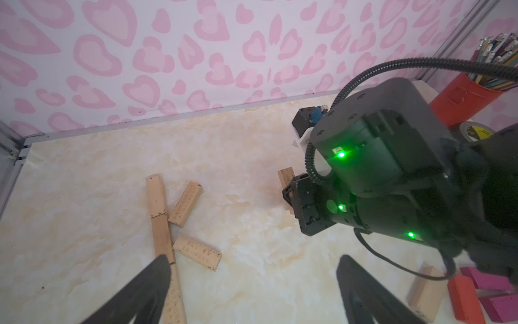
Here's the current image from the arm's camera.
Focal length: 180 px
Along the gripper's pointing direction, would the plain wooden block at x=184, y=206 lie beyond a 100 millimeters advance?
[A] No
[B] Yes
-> B
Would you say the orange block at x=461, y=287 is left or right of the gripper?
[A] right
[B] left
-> A
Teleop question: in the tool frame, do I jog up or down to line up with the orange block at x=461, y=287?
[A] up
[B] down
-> B
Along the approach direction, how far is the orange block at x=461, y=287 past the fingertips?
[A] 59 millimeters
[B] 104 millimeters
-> B
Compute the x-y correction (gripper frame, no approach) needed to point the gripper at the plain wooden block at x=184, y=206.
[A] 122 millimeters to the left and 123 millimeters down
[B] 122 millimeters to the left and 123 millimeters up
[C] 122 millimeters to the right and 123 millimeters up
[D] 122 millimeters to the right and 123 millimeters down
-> A
